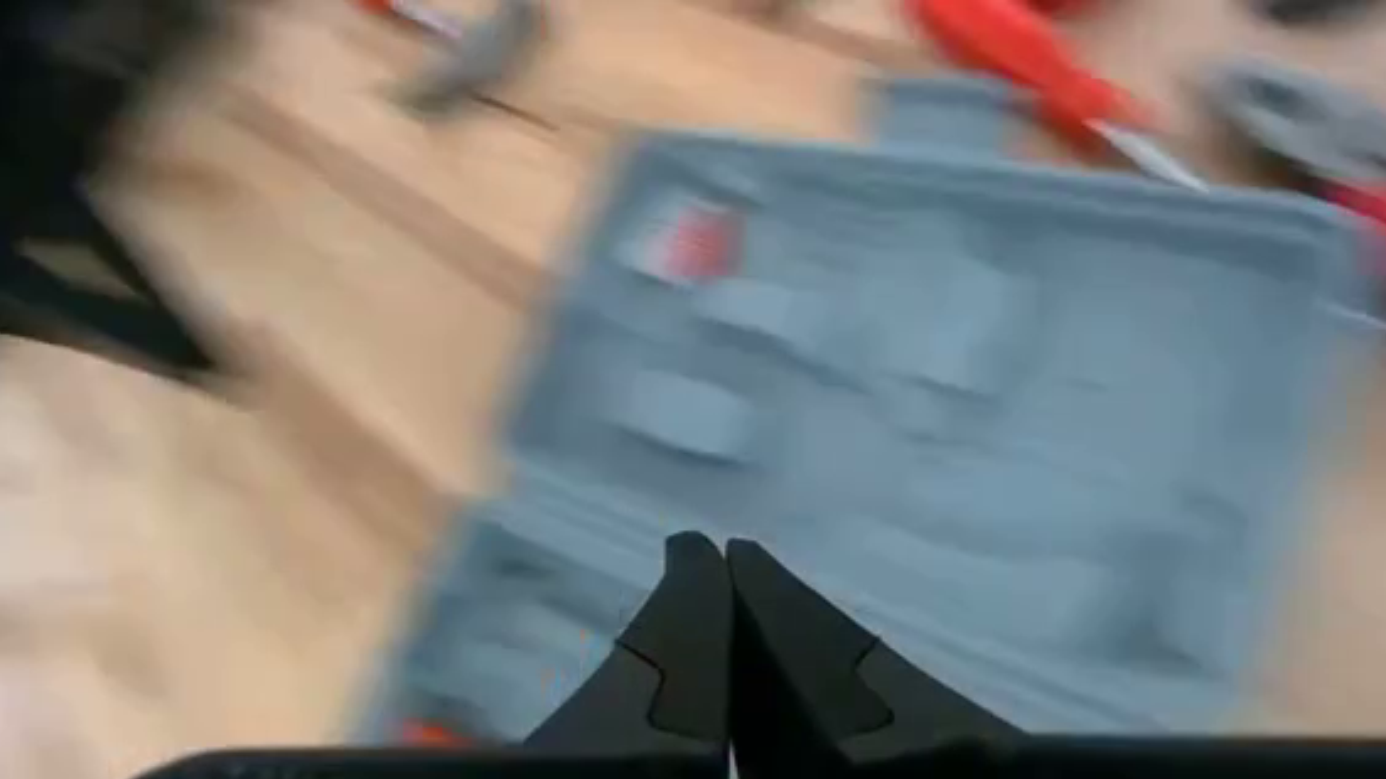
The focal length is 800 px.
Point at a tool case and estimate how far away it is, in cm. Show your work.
Position in the image: (989, 389)
Edge pixels: (510, 413), (1343, 402)
Apparent size = √((1343 − 510)² + (413 − 402)²) = 833 px
True size ≈ 23.3 cm
Depth = focal length × true size / apparent size = 800 × 23.3 / 833 = 22.4 cm
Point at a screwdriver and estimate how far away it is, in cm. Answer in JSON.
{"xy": [994, 35], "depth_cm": 24.2}
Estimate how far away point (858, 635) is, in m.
0.077
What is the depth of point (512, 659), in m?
0.241
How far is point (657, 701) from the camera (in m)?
0.064
